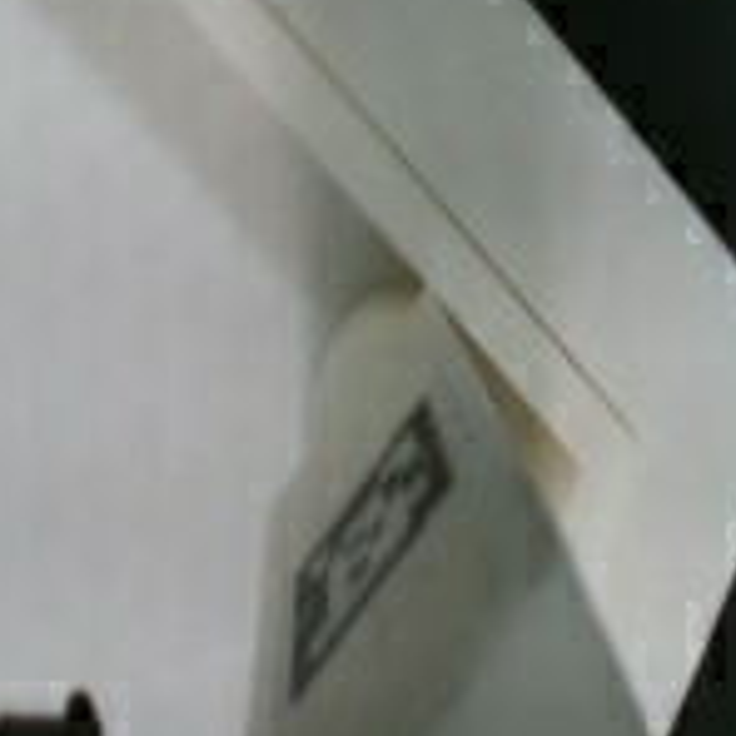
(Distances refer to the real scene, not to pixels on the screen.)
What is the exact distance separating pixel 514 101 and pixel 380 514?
4.7 centimetres

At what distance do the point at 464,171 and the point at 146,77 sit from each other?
0.058 meters

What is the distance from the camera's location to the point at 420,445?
89 mm

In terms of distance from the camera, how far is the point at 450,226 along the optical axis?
11.7 centimetres

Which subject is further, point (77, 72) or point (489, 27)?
point (77, 72)

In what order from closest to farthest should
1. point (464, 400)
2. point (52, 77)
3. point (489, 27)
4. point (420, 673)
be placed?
point (420, 673), point (464, 400), point (489, 27), point (52, 77)

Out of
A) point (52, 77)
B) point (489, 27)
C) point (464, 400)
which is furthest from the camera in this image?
point (52, 77)

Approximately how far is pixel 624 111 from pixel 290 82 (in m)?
0.066

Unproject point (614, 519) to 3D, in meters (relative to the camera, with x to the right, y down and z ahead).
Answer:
(0.039, 0.013, 0.124)

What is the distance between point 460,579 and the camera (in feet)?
0.224

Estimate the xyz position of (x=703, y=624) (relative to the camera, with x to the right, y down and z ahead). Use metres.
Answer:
(0.054, 0.023, 0.126)

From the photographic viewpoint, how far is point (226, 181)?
140mm

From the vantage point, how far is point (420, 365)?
0.321ft

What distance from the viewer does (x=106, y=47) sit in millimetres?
136

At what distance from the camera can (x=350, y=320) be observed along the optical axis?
0.142m

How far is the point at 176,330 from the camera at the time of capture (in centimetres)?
14.3

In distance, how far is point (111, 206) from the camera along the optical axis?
0.458ft

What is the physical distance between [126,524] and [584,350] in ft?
0.277

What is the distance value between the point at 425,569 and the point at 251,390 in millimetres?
77

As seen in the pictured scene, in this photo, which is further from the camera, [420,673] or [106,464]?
[106,464]

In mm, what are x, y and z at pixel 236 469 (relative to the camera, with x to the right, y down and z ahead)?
(-25, 11, 147)

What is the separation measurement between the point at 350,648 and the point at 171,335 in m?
0.078

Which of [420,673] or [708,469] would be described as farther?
[708,469]
